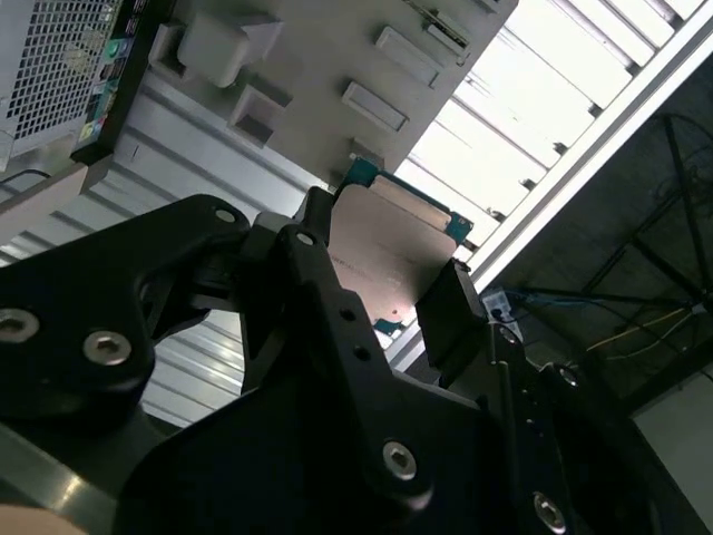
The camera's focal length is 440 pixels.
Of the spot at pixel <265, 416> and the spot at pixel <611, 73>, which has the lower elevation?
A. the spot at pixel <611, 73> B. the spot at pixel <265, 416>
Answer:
A. the spot at pixel <611, 73>
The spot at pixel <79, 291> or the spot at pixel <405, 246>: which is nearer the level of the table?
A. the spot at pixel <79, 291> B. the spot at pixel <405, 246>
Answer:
B. the spot at pixel <405, 246>
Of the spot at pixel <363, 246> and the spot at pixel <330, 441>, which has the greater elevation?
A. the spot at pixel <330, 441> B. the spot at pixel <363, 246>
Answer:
A. the spot at pixel <330, 441>
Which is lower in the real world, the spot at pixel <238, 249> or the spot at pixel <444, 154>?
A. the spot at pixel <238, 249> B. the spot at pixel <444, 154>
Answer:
B. the spot at pixel <444, 154>
